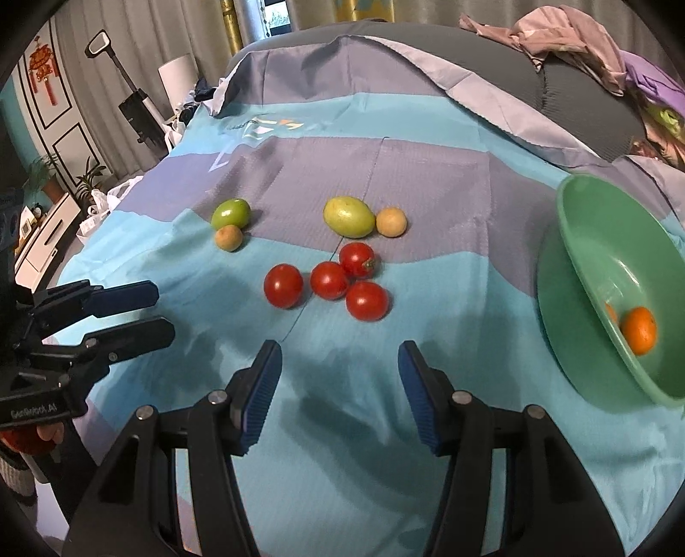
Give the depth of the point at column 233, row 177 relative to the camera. 11 inches
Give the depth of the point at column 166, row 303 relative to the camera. 7 inches
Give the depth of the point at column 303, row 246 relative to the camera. 9 inches
